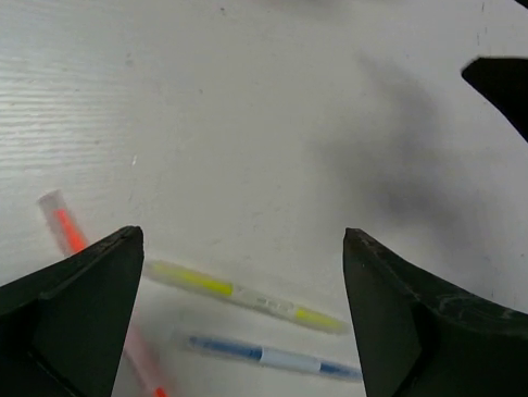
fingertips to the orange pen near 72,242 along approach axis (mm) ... 17
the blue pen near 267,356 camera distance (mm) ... 244
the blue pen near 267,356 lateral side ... right
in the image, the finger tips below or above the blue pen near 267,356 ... above
